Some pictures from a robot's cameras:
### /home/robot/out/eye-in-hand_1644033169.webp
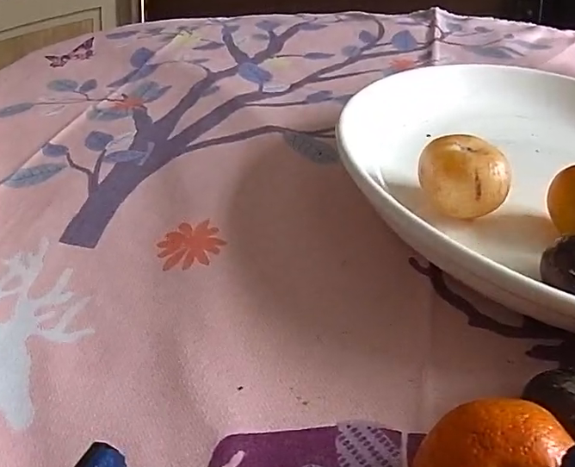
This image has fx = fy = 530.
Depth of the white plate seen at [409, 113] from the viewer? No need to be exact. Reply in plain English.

Approximately 31 centimeters.

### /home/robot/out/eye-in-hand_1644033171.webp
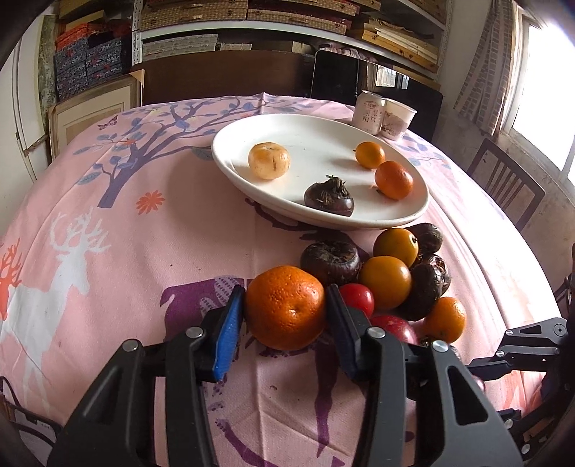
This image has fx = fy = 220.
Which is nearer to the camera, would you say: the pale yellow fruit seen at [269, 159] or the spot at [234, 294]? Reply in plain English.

Looks like the spot at [234, 294].

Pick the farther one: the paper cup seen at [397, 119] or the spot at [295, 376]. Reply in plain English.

That's the paper cup seen at [397, 119].

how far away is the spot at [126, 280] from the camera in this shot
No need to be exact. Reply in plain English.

Approximately 13 centimeters.

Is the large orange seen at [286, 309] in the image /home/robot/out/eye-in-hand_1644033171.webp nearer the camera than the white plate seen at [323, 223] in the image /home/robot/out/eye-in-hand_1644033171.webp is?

yes

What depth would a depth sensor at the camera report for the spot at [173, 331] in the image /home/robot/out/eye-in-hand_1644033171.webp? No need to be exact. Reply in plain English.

Approximately 12 centimeters.

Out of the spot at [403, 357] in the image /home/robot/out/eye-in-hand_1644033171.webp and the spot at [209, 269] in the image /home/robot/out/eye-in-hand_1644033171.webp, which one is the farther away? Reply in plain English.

I think the spot at [209, 269] in the image /home/robot/out/eye-in-hand_1644033171.webp.

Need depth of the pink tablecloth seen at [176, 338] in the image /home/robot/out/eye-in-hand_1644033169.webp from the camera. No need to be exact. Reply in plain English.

Its depth is about 19 centimeters.

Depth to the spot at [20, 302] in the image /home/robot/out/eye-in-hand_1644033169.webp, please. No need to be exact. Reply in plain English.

Roughly 21 centimeters from the viewpoint.

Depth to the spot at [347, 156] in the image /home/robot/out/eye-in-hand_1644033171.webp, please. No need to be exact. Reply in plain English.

Maybe 30 centimeters.

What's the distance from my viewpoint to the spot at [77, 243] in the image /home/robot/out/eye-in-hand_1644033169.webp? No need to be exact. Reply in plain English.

The spot at [77, 243] in the image /home/robot/out/eye-in-hand_1644033169.webp sits about 25 centimeters away.

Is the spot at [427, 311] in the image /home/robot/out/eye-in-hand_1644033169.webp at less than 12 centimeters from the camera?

no

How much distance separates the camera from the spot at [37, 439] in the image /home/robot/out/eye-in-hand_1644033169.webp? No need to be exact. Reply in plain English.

Maybe 16 centimeters.

